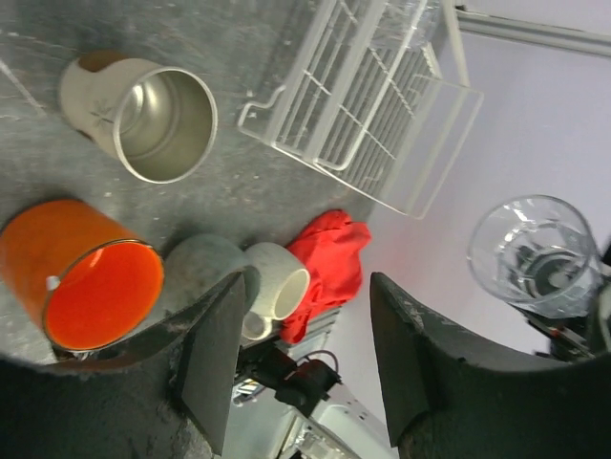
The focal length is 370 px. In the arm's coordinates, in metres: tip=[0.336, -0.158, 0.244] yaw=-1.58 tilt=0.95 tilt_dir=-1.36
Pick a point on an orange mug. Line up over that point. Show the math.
Orange mug: at (86, 277)
Where the gripper would land: (35, 130)
Error right in the picture ~ -0.021 m, after correcting for the viewing angle (in raw pixels, the point is right of the landing spot)
Error up in the picture ~ -0.122 m
Picture right, in the arm's axes = (cos(yaw), sin(yaw)) = (cos(-1.58), sin(-1.58)) = (-0.009, -1.000)
Picture up, in the arm's axes = (-sin(yaw), cos(yaw)) = (1.000, -0.009)
Move = error right * picture right + error up * picture up = -0.021 * (-0.009, -1.000) + (-0.122) * (1.000, -0.009) = (-0.122, 0.022) m
Goal = tip + move = (0.336, -0.158) + (-0.122, 0.022) = (0.214, -0.136) m
Length of the move = sqrt((-0.122)**2 + 0.022**2) = 0.124 m
Already lined up (within 0.02 m)? 0.124 >= 0.02, so no
